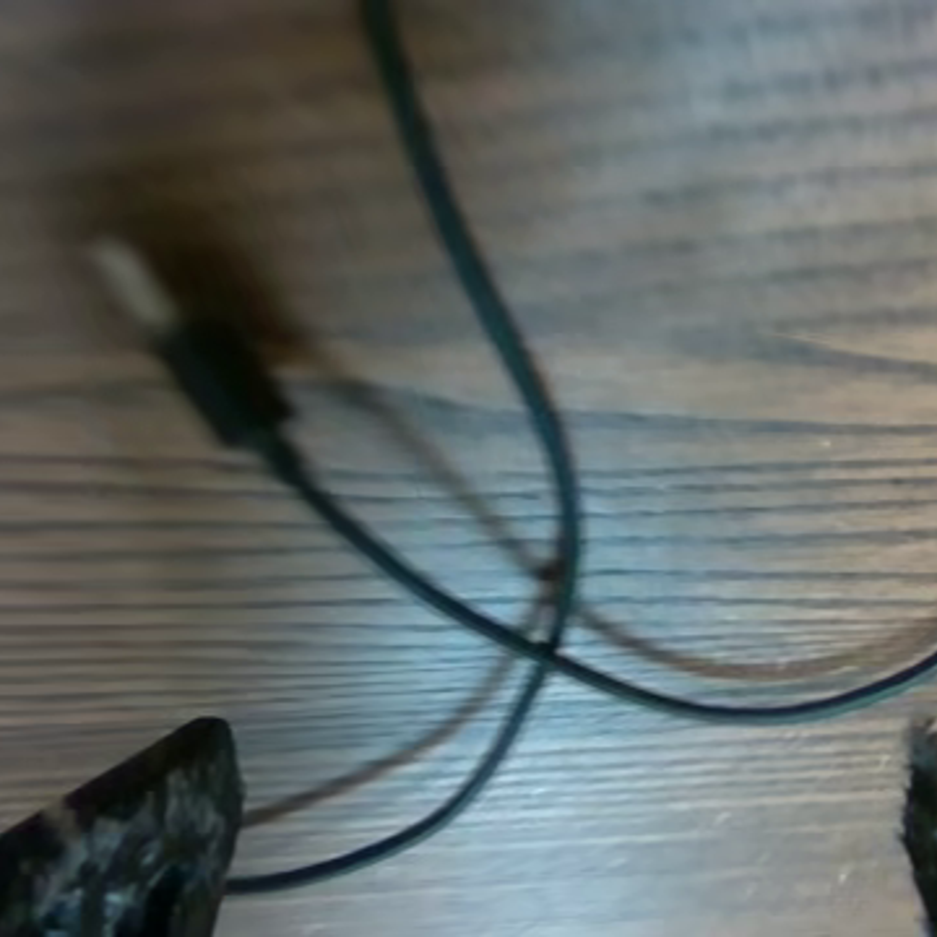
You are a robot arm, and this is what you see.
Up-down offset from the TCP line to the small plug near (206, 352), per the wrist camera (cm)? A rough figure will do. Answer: up by 3 cm
